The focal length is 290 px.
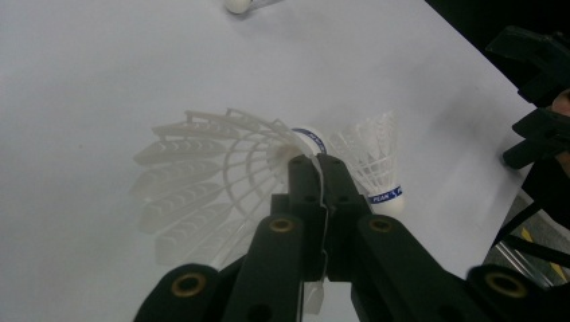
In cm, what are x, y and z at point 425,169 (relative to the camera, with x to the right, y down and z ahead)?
(13.5, 0.8, 28.1)

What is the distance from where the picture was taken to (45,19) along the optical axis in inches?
8.26

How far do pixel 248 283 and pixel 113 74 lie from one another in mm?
212

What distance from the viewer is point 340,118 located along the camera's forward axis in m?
0.270

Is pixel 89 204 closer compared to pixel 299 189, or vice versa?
pixel 299 189

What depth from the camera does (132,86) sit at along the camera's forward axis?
0.691 ft

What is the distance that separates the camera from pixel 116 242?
0.164 meters

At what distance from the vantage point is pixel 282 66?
0.274m

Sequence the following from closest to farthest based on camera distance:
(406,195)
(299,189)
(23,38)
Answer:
1. (299,189)
2. (23,38)
3. (406,195)

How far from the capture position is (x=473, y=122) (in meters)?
0.347

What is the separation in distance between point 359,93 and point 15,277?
0.287m

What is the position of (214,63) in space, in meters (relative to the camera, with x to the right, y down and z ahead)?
(-0.060, -0.083, 0.246)

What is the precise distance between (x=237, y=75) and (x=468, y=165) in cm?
25.5

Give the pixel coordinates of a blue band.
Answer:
[386, 196]

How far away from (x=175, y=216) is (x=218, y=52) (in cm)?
14.9

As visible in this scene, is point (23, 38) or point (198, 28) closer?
point (23, 38)

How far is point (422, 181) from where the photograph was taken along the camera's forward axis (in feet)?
0.892

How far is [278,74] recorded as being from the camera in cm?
26.7
